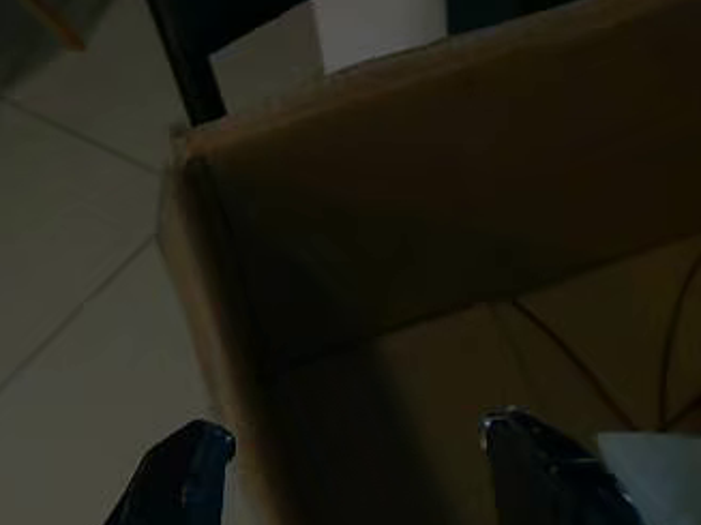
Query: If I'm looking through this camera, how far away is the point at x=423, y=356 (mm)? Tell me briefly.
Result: 454 millimetres, roughly.
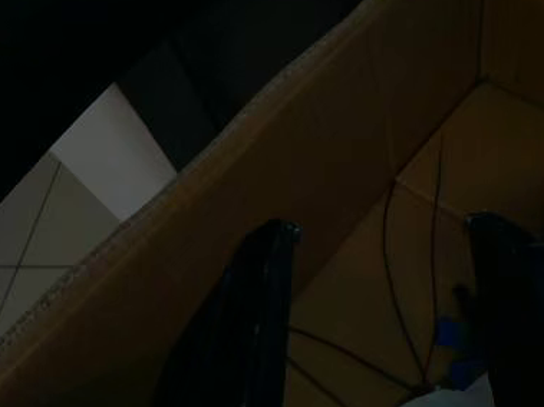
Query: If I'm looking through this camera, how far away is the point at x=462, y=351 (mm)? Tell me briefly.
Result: 363 millimetres, roughly.
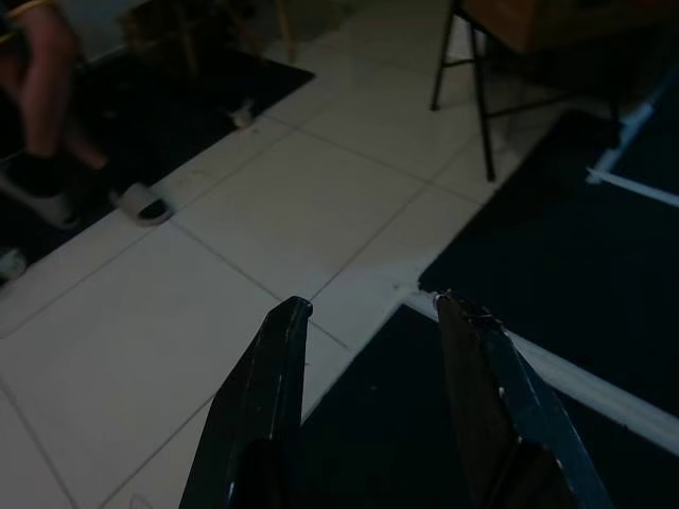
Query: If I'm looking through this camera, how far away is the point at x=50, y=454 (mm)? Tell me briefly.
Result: 871 millimetres, roughly.
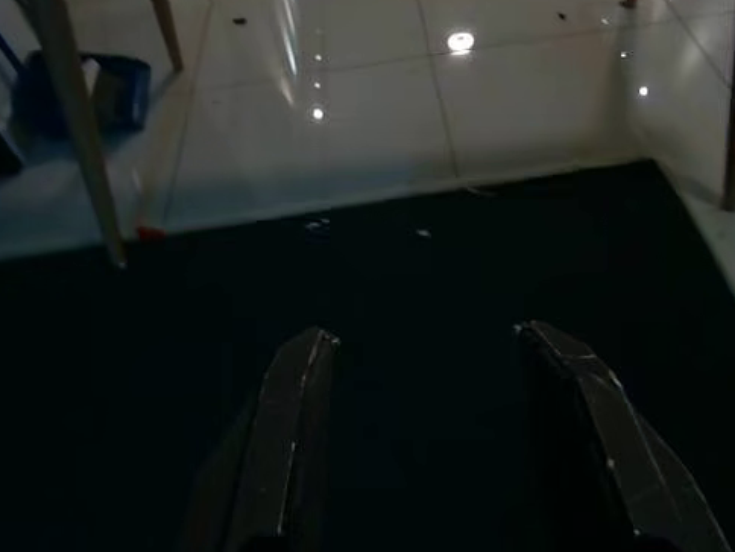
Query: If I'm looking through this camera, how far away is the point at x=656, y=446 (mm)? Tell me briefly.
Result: 77 millimetres, roughly.
